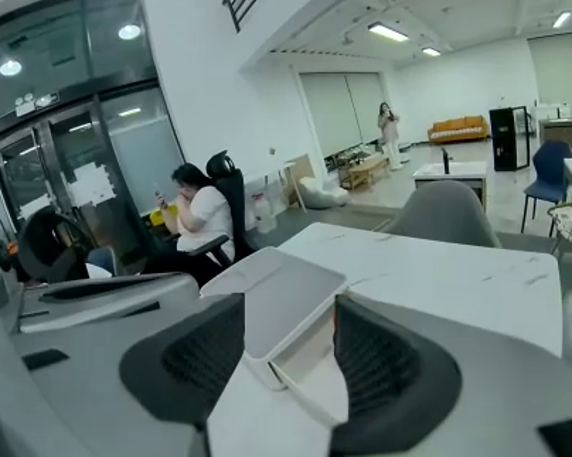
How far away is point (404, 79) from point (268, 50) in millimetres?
4577

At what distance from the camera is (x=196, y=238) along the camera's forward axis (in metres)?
1.249

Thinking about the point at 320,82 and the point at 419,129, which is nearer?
the point at 320,82

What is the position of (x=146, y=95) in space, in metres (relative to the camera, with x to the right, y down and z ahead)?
(-1.952, -1.749, 2.288)

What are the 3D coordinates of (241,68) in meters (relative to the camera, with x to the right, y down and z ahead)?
(-0.685, -2.320, 2.574)

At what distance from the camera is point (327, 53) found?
10.956 feet

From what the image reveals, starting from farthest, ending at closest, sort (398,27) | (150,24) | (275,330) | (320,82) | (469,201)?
(320,82) > (398,27) > (150,24) > (469,201) > (275,330)

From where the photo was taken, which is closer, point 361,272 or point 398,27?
point 361,272

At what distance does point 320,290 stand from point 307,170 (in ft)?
11.261

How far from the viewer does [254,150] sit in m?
3.009

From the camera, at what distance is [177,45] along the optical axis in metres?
2.077

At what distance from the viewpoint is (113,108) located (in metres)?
2.097

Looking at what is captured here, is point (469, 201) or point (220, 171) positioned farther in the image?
point (220, 171)

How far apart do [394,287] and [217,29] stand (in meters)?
3.771

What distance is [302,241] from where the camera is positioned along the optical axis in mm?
679

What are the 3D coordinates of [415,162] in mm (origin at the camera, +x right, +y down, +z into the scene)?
(2876, -1400, 4108)

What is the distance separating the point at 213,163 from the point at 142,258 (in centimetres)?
220.3

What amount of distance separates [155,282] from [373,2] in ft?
10.266

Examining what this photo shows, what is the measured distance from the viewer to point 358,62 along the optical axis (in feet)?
13.151

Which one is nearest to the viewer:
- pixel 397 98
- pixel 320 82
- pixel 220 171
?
pixel 220 171

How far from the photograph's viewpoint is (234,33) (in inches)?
94.85

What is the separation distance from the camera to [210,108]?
2550mm

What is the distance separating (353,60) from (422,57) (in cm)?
207.2
